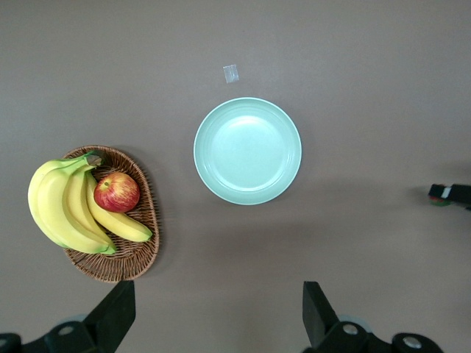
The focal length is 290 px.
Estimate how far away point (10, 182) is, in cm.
59.2
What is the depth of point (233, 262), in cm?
58.7
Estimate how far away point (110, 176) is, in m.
0.52
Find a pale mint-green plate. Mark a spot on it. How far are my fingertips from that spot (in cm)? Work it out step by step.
Where the fingertips would meet: at (219, 287), depth: about 16.4 cm
Pale mint-green plate: at (247, 141), depth: about 53.9 cm
Forward = object depth - fingertip depth = 53.9 - 16.4 = 37.5 cm
Right of the fingertips: about 2.9 cm
Down from the fingertips: about -13.4 cm
Straight-line distance = sqrt(forward^2 + right^2 + down^2) = sqrt(37.5^2 + 2.9^2 + (-13.4)^2) = 39.9 cm
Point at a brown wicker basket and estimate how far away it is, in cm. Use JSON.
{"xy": [133, 257], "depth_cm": 58.7}
